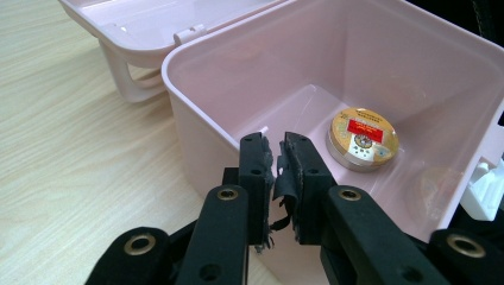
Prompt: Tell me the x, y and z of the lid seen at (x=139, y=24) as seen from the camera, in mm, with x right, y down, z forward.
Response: (-104, -109, 236)

